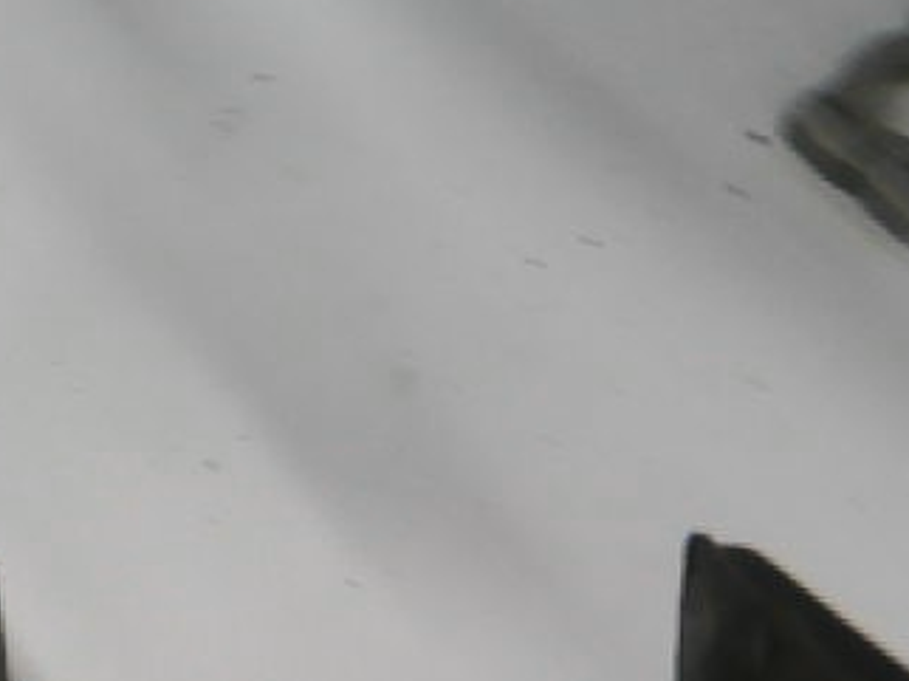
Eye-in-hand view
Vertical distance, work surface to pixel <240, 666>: 0 mm
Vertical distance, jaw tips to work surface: 181 mm
